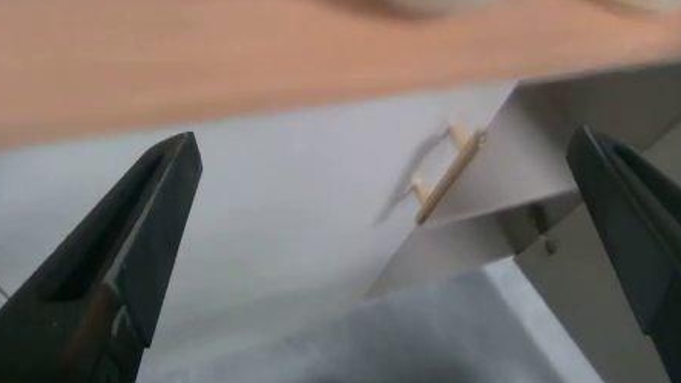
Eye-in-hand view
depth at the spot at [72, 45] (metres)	0.211
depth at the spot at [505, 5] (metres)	0.319
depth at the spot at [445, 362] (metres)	0.998
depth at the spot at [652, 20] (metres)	0.361
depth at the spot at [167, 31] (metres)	0.230
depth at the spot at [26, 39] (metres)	0.208
